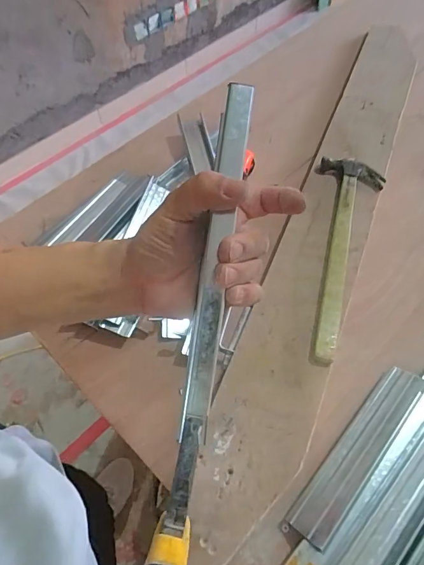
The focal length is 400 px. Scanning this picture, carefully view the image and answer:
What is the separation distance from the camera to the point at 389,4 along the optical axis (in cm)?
105.4

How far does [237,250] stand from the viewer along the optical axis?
0.827ft

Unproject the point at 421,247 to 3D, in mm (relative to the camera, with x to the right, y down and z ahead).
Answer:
(344, -57, 656)

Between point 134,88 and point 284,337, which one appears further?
point 134,88

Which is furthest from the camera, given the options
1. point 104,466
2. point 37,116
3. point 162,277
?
point 37,116

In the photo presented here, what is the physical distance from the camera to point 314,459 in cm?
48.8

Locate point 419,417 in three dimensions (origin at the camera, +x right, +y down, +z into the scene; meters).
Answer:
(0.256, 0.167, 0.493)

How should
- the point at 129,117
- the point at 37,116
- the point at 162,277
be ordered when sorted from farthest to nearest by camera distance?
the point at 129,117 → the point at 37,116 → the point at 162,277

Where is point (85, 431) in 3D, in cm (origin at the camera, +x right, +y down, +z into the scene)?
(-38.7, 45.5, 122.0)

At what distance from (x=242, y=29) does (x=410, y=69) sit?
1.839 meters

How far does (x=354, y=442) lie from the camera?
0.491 meters

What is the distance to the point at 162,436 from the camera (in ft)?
1.682

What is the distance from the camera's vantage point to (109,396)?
0.541 meters

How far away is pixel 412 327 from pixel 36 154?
1.726 metres

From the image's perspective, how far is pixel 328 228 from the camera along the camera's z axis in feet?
2.087

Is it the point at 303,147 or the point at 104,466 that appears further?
the point at 104,466

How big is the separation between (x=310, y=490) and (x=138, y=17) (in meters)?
2.075

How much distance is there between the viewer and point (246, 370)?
526 mm

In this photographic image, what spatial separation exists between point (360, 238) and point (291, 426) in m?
0.321

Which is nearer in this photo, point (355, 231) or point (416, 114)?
point (355, 231)

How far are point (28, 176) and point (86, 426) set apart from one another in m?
1.166

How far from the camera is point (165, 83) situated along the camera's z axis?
214.4 cm

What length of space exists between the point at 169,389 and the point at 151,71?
197.7 cm
